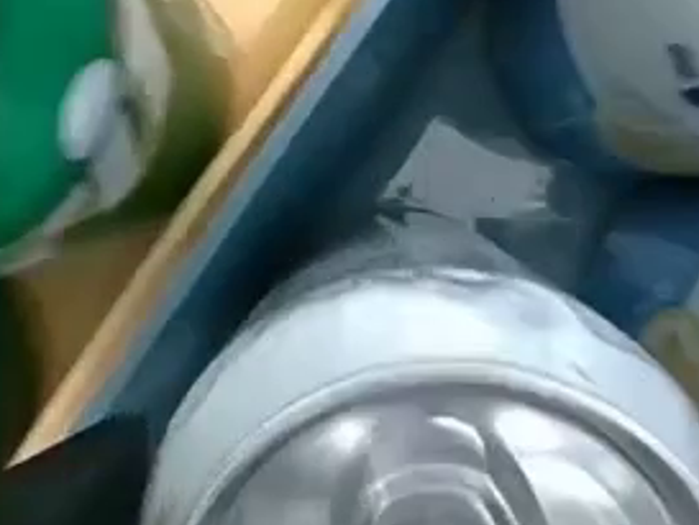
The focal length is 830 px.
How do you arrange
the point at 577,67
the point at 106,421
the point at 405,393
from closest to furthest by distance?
the point at 405,393 < the point at 106,421 < the point at 577,67

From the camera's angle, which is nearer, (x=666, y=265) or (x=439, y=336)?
(x=439, y=336)

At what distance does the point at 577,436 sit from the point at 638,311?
0.077 meters

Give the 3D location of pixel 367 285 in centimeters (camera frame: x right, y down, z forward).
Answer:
(0.2, 0.3, 9.0)

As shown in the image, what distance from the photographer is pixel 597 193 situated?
0.573ft

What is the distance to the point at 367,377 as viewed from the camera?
74 mm

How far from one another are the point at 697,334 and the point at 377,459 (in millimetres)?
73

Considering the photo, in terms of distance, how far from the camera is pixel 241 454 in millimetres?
73

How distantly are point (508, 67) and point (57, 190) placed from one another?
10.4 centimetres

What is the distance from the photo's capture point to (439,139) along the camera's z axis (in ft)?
0.574

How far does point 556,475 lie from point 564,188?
0.110m

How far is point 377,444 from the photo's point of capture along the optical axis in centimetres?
7.4

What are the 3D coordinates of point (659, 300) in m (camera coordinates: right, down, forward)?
(0.052, 0.007, 0.140)

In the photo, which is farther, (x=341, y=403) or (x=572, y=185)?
(x=572, y=185)

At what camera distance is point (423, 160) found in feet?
0.576

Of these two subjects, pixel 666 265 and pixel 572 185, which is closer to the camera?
pixel 666 265

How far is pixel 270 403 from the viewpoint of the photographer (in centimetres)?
7.5

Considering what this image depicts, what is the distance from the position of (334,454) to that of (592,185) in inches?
4.61

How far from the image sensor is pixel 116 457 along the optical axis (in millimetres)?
91

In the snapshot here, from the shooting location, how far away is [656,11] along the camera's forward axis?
10.1cm

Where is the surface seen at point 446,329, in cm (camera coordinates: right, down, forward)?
(0.9, 0.6, 7.9)

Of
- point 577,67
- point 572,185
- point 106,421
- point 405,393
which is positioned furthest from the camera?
point 572,185

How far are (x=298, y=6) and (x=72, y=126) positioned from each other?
0.350ft
